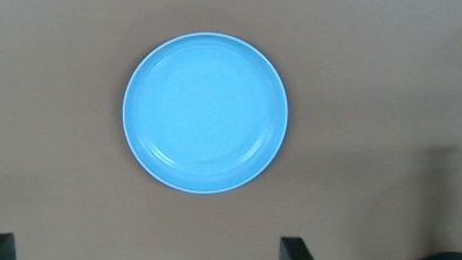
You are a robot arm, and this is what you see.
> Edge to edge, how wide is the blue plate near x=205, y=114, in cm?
about 19.9 centimetres
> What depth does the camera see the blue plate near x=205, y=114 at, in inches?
about 21.9 inches
